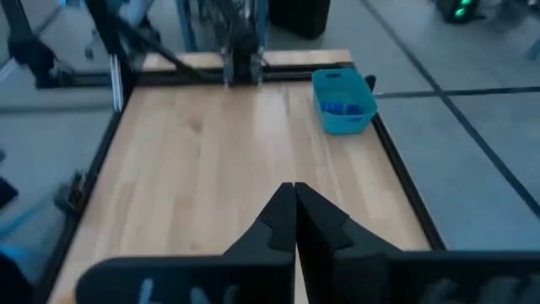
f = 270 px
Distance of the spot at (149, 185) from the lens in centimetres? No need to be exact.
63

Which one is farther, camera-wise: the spot at (31, 101) or the spot at (123, 164)?
spot at (31, 101)

Estimate how far from the lens the spot at (61, 117) is. Report lengths in centimetres. No need to be exact.
182

Are the camera and the spot at (307, 101) separated by more than 200 centimeters? Answer yes or no.
No.

Measure the spot at (307, 101) to the spot at (31, 101), straight line. Report lengths in centimetres. No need to be exact.
212

Looking at this photo, what's the depth of the spot at (527, 71) in centimetres? No need to be exact.
234

What distance separates the spot at (509, 20) from the camera in centimetres? No need to be exact.
299

what's the real distance the spot at (61, 117) to the spot at (527, 71)
Report lengths in centimetres. No need to be exact.
370

